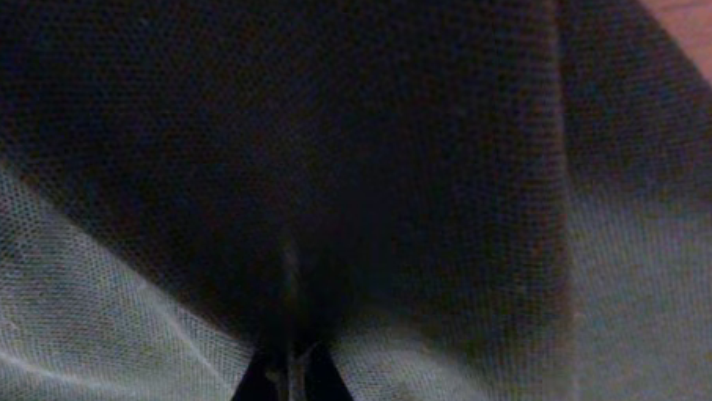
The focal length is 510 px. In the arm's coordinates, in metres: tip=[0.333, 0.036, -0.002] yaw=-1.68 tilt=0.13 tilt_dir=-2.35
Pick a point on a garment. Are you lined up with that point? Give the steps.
Garment: pixel (118, 98)
Where the gripper would land: (280, 341)
Error right in the image ≈ -0.024 m
Error up in the image ≈ 0.053 m
Image right, in the arm's axes = (cos(yaw), sin(yaw)) = (cos(-1.68), sin(-1.68)) = (-0.109, -0.994)
Image up, in the arm's axes = (-sin(yaw), cos(yaw)) = (0.994, -0.109)
Move = error right * image right + error up * image up = -0.024 * (-0.109, -0.994) + 0.053 * (0.994, -0.109) = (0.055, 0.018) m
Goal = tip + move = (0.333, 0.036) + (0.055, 0.018) = (0.388, 0.054) m
Length of the move = sqrt(0.055^2 + 0.018^2) = 0.058 m
Lined up (within 0.02 m)? 0.058 >= 0.02, so no
